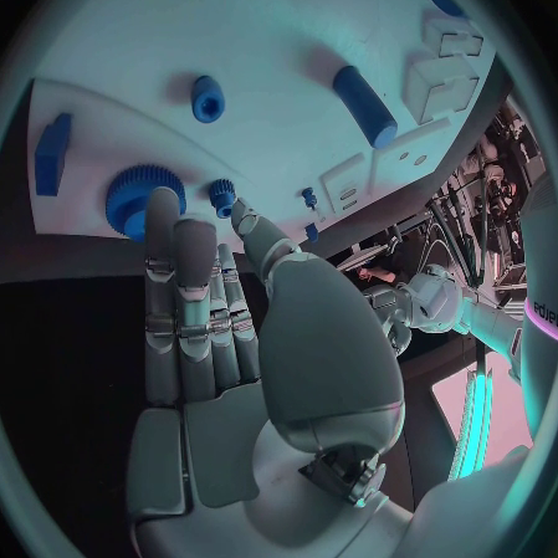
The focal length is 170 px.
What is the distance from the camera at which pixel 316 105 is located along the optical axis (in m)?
0.09

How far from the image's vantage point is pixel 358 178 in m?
0.18

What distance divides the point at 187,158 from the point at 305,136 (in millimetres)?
85

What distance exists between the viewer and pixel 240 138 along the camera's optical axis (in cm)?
9.3

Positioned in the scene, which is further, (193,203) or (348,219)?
(348,219)

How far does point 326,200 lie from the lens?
22.2 centimetres

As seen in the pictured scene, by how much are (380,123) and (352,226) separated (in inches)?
14.99

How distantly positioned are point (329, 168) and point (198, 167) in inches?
5.00

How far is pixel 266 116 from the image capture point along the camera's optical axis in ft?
0.28

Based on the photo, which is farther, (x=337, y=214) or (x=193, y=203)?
(x=337, y=214)

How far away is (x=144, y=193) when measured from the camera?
0.255 ft

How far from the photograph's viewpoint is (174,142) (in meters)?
0.07

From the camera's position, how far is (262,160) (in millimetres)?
120

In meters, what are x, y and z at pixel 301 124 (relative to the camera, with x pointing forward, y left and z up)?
(0.099, -0.017, 0.087)

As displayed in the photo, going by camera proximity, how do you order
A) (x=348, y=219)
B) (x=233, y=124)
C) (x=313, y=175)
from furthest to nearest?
(x=348, y=219)
(x=313, y=175)
(x=233, y=124)

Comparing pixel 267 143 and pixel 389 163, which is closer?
pixel 267 143

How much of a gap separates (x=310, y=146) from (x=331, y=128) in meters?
0.02

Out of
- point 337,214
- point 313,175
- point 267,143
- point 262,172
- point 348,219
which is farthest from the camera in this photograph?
point 348,219

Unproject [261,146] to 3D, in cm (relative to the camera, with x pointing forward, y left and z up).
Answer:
(10.6, 1.1, 7.6)

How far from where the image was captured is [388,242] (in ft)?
4.45

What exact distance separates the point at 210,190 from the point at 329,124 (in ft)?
0.34

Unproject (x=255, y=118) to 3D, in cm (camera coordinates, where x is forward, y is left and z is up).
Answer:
(8.4, 1.3, 7.8)
